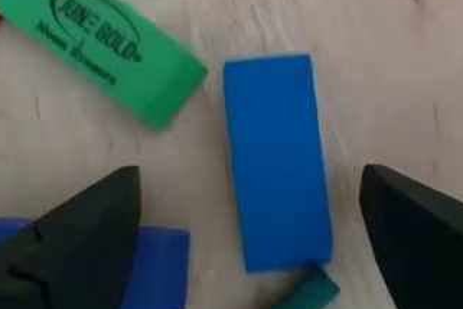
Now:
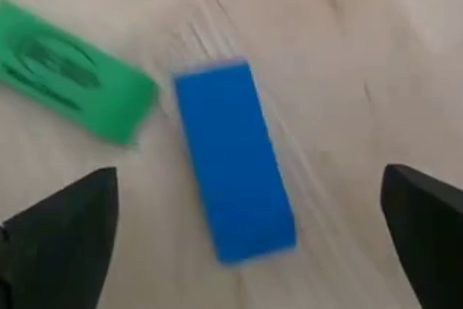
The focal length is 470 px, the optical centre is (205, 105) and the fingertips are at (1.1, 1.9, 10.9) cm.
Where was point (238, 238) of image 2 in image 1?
[268, 248]
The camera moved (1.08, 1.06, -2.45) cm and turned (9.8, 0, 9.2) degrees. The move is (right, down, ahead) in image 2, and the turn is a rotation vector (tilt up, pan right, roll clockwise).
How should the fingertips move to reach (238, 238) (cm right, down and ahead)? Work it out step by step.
In image 1: (268, 248)
Lens distortion: small
Without the rotation = (268, 248) rotated by (-9.8, 0, -9.2) degrees = (303, 328)
Shift in y = 328 − 238 = 90 px
Pixels from centre = 328 − 105 = 223 px
Depth = (focal length × move down − pixels from centre × move ahead) / shift = (470 × 1.06 − 223 × (-2.45)) / 90 = (498.2 − (-546.35)) / 90 = 1044.55 / 90 = 11.6 cm
Right of the camera = (x − centre x) × depth / focal length = (238 − 205) × 11.6 / 470 = 0.8 cm
Down from the camera = (y − centre y) × depth / focal length = (238 − 105) × 11.6 / 470 = 3.3 cm
Offset = (right, down, depth) − fingertips = (0.8, 3.3, 11.6) − (1.1, 1.9, 10.9) = (-0.3, 1.4, 0.7) cm
Is that point where the fingertips would close? maybe
